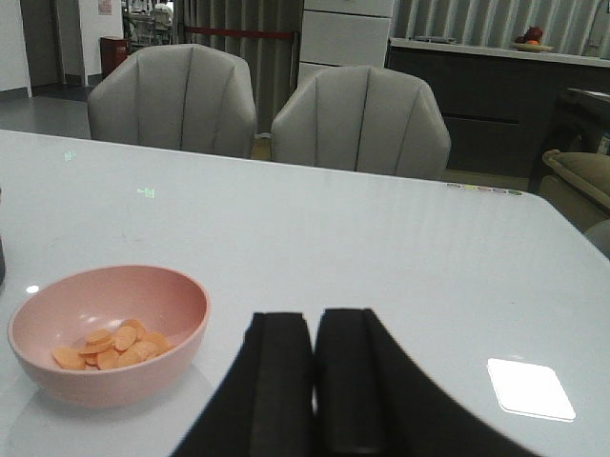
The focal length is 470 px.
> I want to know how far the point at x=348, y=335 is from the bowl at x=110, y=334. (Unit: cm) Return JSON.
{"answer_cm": 33}
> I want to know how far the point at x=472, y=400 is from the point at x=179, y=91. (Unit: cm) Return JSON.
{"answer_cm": 124}
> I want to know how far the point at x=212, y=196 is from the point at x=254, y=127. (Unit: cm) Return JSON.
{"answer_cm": 59}
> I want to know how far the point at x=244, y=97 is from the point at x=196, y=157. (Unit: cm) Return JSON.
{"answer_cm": 44}
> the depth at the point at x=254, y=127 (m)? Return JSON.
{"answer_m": 1.28}
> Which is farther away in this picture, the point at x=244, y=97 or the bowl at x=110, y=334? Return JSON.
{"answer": "point at x=244, y=97"}
